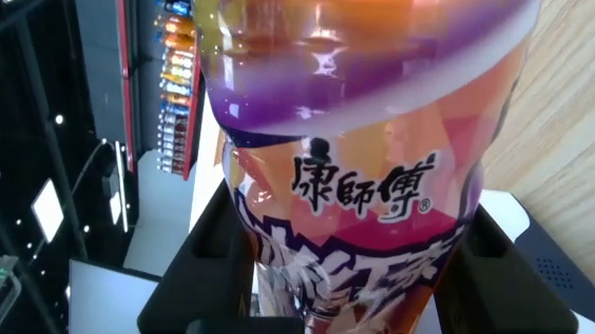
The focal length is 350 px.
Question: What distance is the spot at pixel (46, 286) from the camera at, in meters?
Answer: 3.866 meters

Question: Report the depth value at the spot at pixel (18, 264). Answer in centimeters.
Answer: 344.7 centimeters

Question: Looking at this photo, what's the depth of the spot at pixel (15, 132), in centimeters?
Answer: 316.6 centimeters

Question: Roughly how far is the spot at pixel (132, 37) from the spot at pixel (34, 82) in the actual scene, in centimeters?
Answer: 206.9 centimeters

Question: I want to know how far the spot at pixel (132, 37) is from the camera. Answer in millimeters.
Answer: 1856 millimeters

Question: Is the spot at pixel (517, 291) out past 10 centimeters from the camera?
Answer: no

